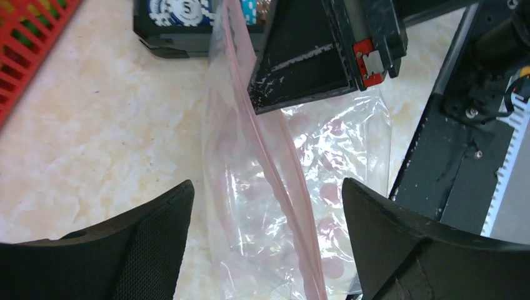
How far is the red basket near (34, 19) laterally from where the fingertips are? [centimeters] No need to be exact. left by 23 centimeters
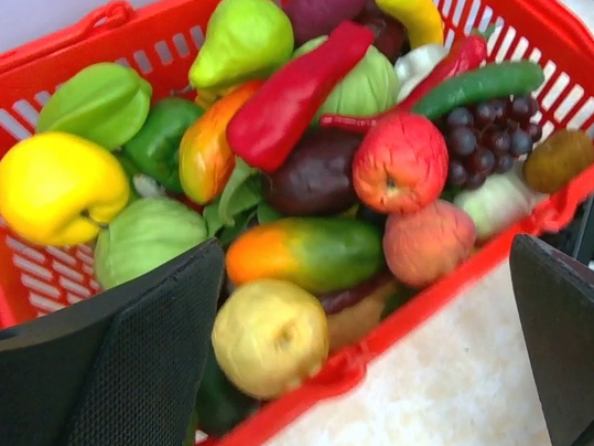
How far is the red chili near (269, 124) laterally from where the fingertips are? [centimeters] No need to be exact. left by 7 centimeters
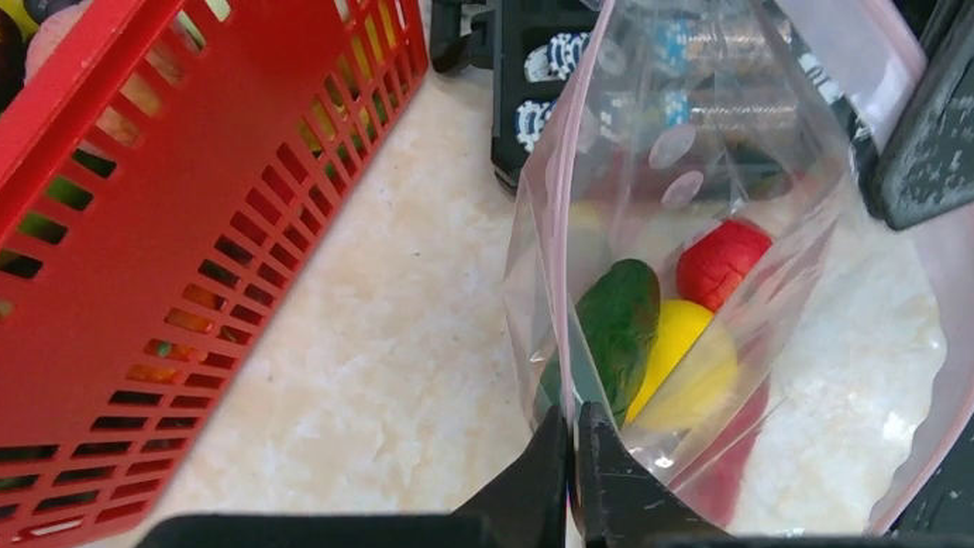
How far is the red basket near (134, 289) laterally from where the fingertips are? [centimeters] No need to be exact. left by 20 centimeters
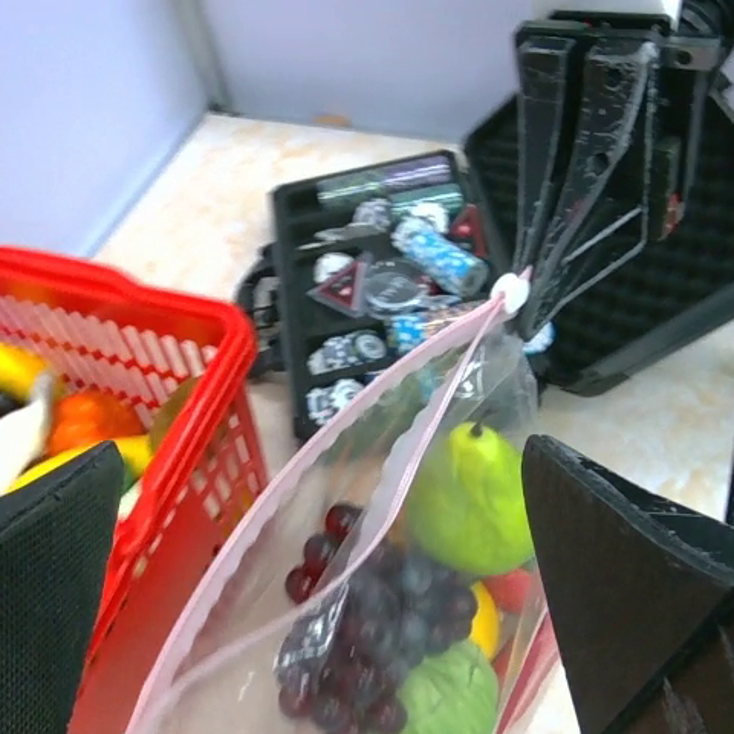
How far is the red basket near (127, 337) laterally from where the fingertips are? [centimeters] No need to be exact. left by 13 centimeters
